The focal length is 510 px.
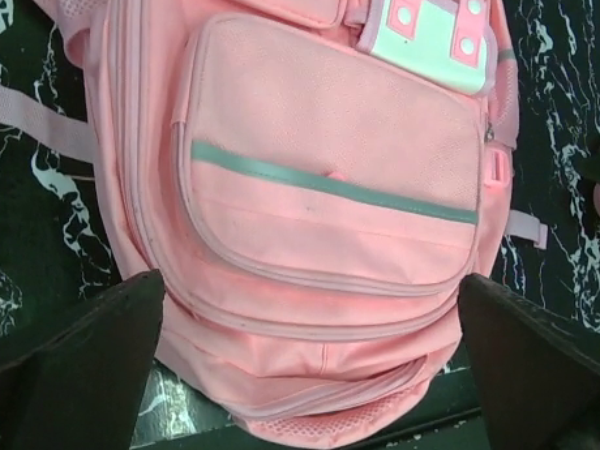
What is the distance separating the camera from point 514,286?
1.638 feet

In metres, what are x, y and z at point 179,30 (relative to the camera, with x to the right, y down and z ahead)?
(-0.065, -0.105, 0.275)

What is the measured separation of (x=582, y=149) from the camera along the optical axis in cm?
58.4

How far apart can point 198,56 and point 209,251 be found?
0.331 ft

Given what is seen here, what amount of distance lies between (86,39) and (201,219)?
0.134 m

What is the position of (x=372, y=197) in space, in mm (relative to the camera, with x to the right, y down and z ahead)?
(44, -17, 308)

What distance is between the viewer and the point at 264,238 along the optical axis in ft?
0.879

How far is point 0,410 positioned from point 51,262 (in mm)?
275

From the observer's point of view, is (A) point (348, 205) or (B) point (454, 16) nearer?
(A) point (348, 205)

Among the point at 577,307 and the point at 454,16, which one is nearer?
the point at 454,16

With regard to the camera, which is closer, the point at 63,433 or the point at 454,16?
the point at 63,433

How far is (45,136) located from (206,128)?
0.140 m

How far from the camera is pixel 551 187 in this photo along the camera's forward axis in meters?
0.548

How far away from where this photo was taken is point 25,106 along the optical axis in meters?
0.330

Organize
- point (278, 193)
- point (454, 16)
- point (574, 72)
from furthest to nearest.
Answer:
point (574, 72) > point (454, 16) > point (278, 193)

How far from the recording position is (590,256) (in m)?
0.558

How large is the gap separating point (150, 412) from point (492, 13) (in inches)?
15.61

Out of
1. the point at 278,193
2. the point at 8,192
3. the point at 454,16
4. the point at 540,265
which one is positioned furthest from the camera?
the point at 540,265

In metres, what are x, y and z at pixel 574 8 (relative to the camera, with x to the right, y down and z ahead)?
(0.348, -0.275, 0.625)

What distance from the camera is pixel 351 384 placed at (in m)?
0.314

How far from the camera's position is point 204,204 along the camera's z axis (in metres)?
0.253

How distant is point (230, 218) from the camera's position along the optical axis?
10.20 inches

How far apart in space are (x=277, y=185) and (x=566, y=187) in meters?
0.423
